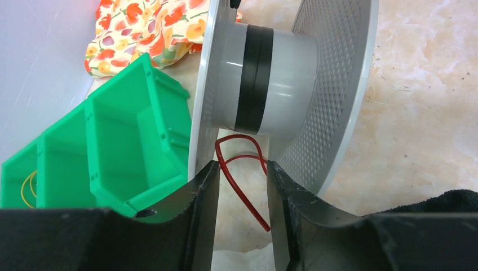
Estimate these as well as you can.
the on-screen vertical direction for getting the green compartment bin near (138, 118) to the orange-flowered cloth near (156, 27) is up
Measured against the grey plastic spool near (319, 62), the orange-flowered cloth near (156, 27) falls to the left in the image.
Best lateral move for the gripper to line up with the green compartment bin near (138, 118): left.
